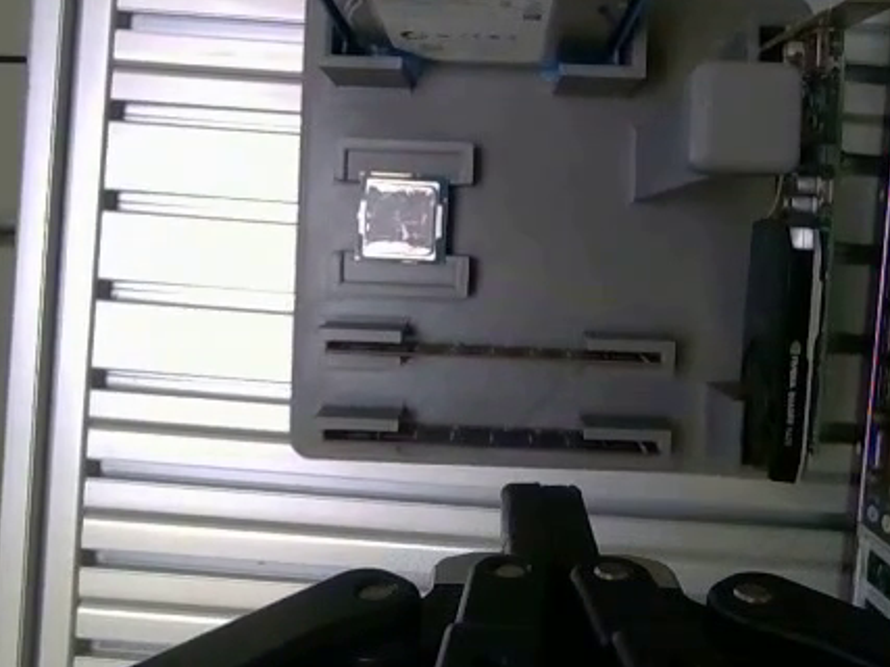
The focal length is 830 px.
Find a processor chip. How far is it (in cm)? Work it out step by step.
Position in the image: (403, 211)
Endpoints: (359, 215), (444, 221)
Size in pixels = sqrt((444 - 359)^2 + (221 - 215)^2) = 85 px
Real size: about 3.5 cm
Depth = focal length * real size / size in pixels = 830 * 3.5 / 85 = 34.2 cm
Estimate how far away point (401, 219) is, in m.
0.34
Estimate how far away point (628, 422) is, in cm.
34.5
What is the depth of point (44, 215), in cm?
35.6
